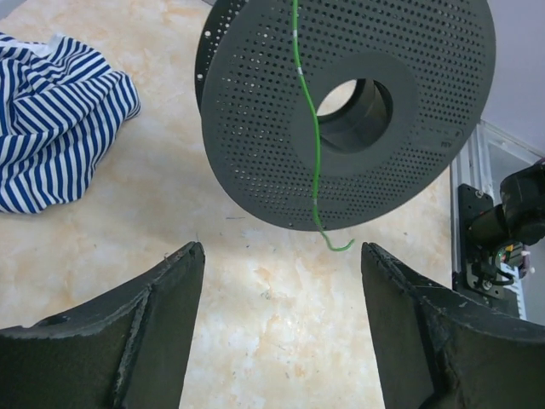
- After flipping this image so left swaps with right, is the black round spool on the left or right?
= left
- Would the black round spool survive a crop that discards the right half of the image?
= no
